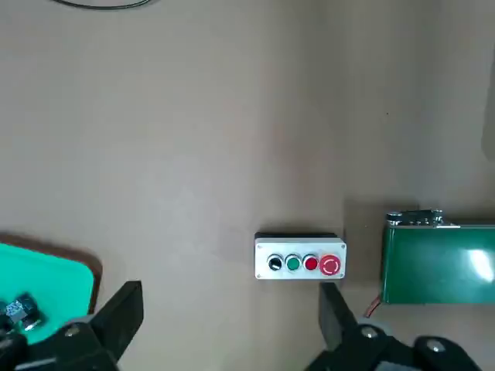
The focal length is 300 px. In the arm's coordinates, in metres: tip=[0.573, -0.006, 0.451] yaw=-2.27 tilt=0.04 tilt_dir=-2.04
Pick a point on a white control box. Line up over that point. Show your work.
White control box: at (282, 258)
Going straight down, the gripper lands at: (240, 188)
Gap right in the picture ≈ 0.078 m
Gap up in the picture ≈ -0.124 m
Picture right, in the arm's axes = (cos(yaw), sin(yaw)) = (cos(-2.27), sin(-2.27)) = (-0.644, -0.765)
Picture up, in the arm's axes = (-sin(yaw), cos(yaw)) = (0.765, -0.644)
Move = gap right × picture right + gap up × picture up = 0.078 × (-0.644, -0.765) + (-0.124) × (0.765, -0.644) = (-0.145, 0.020) m
New position = tip + move = (0.573, -0.006) + (-0.145, 0.020) = (0.428, 0.014) m
Distance to move = √((-0.145)² + 0.020²) = 0.146 m
Lined up to begin with (within 0.02 m)? 0.146 ≥ 0.02, so no
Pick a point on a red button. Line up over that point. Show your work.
Red button: at (330, 263)
Going straight down, the gripper lands at: (240, 188)
Gap right in the picture ≈ 0.163 m
Gap up in the picture ≈ -0.129 m
Picture right, in the arm's axes = (cos(yaw), sin(yaw)) = (cos(-2.27), sin(-2.27)) = (-0.644, -0.765)
Picture up, in the arm's axes = (-sin(yaw), cos(yaw)) = (0.765, -0.644)
Move = gap right × picture right + gap up × picture up = 0.163 × (-0.644, -0.765) + (-0.129) × (0.765, -0.644) = (-0.204, -0.042) m
New position = tip + move = (0.573, -0.006) + (-0.204, -0.042) = (0.369, -0.048) m
Distance to move = √((-0.204)² + (-0.042)²) = 0.208 m
Lined up to begin with (within 0.02 m)? 0.208 ≥ 0.02, so no
